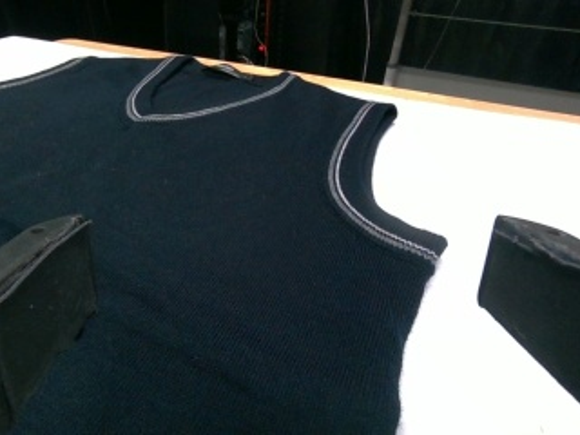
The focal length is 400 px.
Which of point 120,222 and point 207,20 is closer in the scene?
point 120,222

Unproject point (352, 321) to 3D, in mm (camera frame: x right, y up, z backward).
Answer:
(26, -44, -171)

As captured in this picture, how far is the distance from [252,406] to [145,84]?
1.160 ft

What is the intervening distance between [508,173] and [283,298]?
0.21 m

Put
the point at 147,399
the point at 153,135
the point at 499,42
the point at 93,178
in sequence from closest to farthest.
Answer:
the point at 147,399 < the point at 93,178 < the point at 153,135 < the point at 499,42

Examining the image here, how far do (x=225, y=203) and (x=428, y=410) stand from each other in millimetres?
144

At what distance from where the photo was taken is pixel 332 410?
141mm

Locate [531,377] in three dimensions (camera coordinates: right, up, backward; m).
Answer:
(0.094, -0.063, -0.163)

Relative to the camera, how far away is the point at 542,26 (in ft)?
4.76

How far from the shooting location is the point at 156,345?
152 mm

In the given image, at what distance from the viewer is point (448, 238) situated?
0.23 metres

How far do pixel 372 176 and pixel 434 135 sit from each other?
99 millimetres

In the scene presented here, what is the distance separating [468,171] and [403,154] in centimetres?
4.7

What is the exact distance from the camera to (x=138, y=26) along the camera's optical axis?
1.49 metres

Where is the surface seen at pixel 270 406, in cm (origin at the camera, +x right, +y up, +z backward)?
(-0.7, -6.7, -13.9)

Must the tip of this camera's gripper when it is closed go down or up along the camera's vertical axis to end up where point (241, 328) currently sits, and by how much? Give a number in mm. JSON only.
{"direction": "down", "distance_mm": 40}

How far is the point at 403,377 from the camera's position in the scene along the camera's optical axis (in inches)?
6.16

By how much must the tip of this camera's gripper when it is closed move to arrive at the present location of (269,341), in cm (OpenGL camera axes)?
(-0.7, -4.4, -4.7)

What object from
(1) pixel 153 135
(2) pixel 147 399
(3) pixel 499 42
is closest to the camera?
(2) pixel 147 399

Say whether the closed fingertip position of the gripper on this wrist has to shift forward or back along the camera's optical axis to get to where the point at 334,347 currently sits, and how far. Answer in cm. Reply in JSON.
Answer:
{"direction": "forward", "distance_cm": 4.8}

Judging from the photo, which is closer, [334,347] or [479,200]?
[334,347]

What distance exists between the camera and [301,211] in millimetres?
229

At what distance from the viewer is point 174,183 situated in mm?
243

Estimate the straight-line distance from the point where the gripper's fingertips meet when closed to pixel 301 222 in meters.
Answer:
0.11

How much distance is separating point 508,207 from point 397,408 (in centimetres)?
16.9

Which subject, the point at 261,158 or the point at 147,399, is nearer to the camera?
the point at 147,399

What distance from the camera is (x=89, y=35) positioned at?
140.6 centimetres
